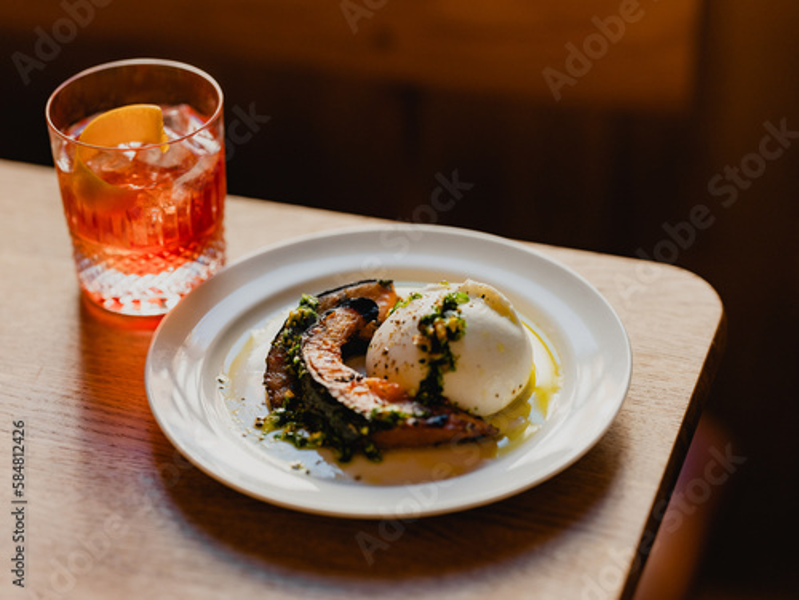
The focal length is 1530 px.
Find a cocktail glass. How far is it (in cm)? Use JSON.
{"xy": [143, 184], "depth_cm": 74.3}
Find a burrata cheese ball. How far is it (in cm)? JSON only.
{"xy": [469, 351], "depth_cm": 67.5}
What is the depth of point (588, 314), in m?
0.734
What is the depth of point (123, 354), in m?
0.752
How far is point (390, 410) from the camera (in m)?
0.656
